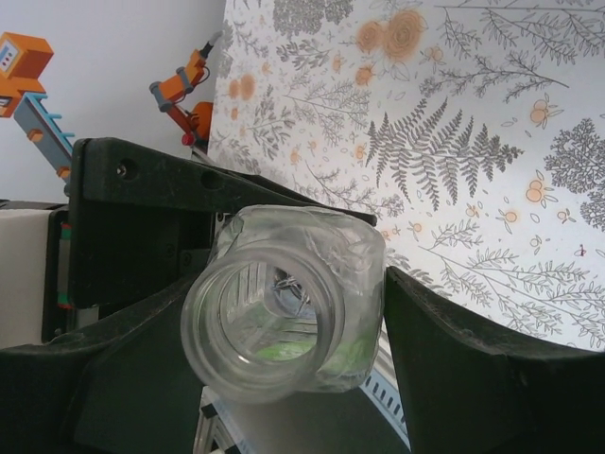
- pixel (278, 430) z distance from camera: 0.617 metres.
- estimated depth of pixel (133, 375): 0.074 metres.
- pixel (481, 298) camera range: 0.328 metres.
